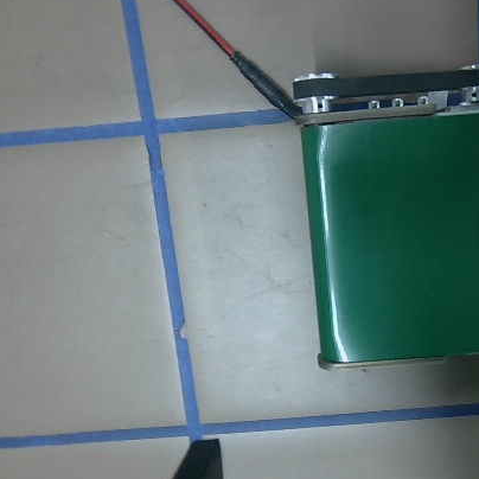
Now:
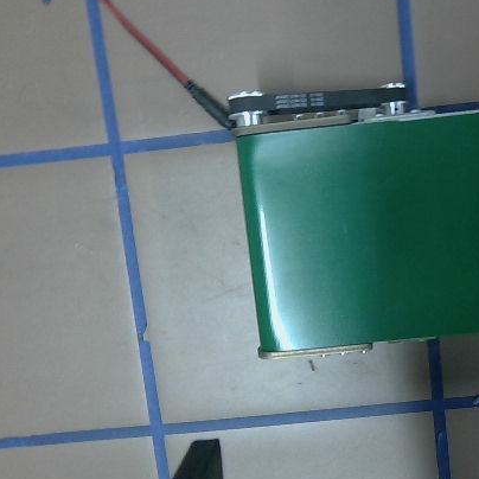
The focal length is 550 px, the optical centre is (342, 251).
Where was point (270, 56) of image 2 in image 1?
[330, 25]
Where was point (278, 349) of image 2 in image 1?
[340, 360]
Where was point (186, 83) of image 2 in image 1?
[233, 55]
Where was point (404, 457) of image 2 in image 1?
[456, 459]
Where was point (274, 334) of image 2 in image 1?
[336, 345]
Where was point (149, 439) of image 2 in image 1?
[186, 439]
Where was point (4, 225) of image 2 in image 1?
[22, 211]
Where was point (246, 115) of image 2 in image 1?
[314, 100]
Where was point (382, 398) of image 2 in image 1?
[436, 401]
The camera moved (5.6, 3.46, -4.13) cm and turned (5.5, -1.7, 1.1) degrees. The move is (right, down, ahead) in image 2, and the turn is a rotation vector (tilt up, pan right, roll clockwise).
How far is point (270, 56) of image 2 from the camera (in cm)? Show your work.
Same point in image 1: (330, 25)
Lens distortion: small
Corrected for the turn = (330, 25) rotated by (-5.5, 1.7, -1.1) degrees = (343, 85)
Parallax in x = 343 − 270 = 73 px
Pixels from centre = 343 − 342 = 1 px
Depth = (focal length × move right − pixels from centre × move ahead) ÷ parallax = (550 × 5.6 − 1 × (-4.13)) ÷ 73 = (3080 − (-4.13)) ÷ 73 = 3084.13 ÷ 73 = 42.2 cm
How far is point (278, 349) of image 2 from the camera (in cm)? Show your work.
Same point in image 1: (340, 360)
Lens distortion: small
Corrected for the turn = (340, 360) rotated by (-5.5, 1.7, -1.1) degrees = (359, 416)
Parallax in x = 359 − 278 = 81 px
Pixels from centre = 359 − 342 = 17 px
Depth = (focal length × move right − pixels from centre × move ahead) ÷ parallax = (550 × 5.6 − 17 × (-4.13)) ÷ 81 = (3080 − (-70.21)) ÷ 81 = 3150.21 ÷ 81 = 38.9 cm
